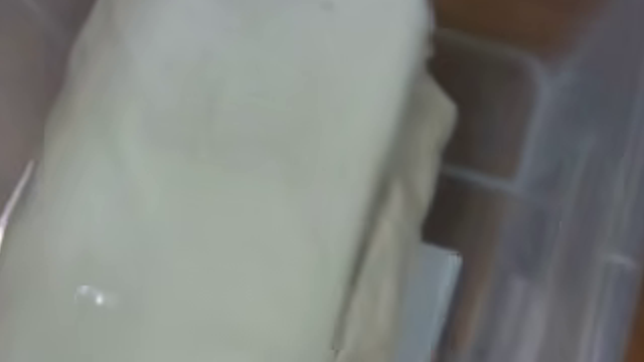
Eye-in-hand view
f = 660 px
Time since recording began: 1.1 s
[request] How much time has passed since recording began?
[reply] 1.1 seconds
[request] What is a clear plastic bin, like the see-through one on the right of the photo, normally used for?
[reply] It is normally used for storing or carrying things.
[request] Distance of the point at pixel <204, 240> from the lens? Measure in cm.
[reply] 25.2 centimeters.
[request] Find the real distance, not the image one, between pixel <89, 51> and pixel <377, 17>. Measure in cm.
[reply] 12.7 centimeters.
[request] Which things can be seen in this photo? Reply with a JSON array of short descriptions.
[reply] ["large pale greenish-white object", "cream-coloured crumpled material", "clear plastic bin", "pale blue-grey flat piece", "brown surface"]
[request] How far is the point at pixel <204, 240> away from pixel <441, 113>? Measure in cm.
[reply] 12.4 centimeters.
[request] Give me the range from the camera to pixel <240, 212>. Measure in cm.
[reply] 25.5 centimeters.
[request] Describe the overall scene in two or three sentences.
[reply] A large, pale greenish-white object fills much of the blurry close-up view, with cream-coloured crumpled material along its right side. Clear, see-through plastic is visible on the right, with a brown surface showing through and beyond it.
